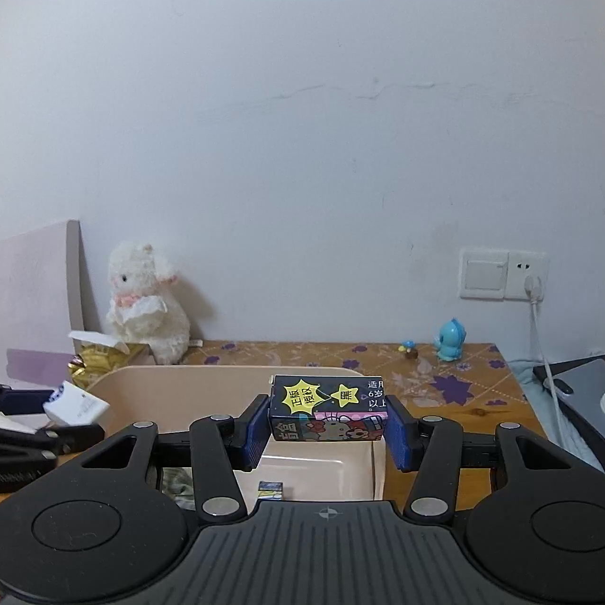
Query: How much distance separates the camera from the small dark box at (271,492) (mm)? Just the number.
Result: 308
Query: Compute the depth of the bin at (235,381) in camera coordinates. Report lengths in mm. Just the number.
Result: 355
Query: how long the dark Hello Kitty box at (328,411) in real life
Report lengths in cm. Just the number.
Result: 4.3
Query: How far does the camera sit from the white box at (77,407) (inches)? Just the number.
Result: 7.8
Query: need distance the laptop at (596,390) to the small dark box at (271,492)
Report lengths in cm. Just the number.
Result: 56.2
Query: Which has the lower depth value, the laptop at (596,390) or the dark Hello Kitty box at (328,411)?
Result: dark Hello Kitty box
